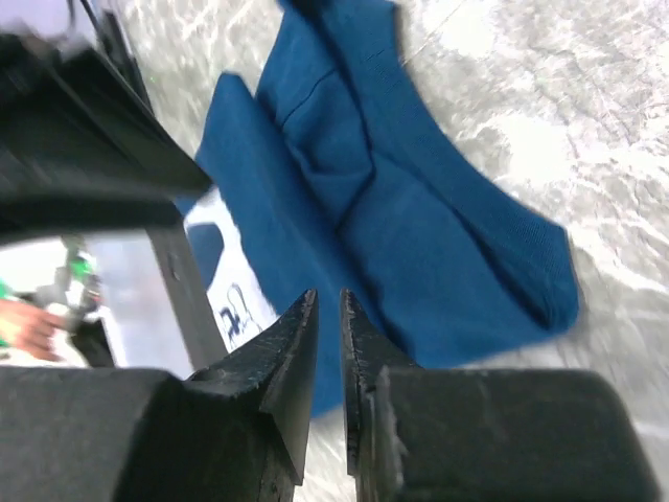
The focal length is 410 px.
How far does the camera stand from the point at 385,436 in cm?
3.5

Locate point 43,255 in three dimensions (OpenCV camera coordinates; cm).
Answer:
(-78.2, 1.8, 106.1)

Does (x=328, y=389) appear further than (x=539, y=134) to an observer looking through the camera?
Yes

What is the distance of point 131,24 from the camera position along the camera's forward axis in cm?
48.2

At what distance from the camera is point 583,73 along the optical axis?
0.154 metres

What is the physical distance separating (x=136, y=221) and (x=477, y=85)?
18.5cm

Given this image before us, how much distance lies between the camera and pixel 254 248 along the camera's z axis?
28.9cm

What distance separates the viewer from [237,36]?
0.319 meters

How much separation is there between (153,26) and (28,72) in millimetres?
336

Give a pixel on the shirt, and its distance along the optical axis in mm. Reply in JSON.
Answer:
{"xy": [418, 230], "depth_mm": 208}

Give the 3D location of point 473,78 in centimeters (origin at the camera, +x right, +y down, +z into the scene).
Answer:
(5.9, -7.7, 18.6)

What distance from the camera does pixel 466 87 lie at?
0.189m

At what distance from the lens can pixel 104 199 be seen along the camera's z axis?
213 mm

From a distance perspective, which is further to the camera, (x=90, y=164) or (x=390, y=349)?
(x=90, y=164)

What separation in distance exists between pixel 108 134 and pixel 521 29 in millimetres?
179

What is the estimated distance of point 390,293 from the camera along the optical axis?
0.748ft

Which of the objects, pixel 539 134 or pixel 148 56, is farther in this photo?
pixel 148 56

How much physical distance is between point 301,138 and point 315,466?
0.268m
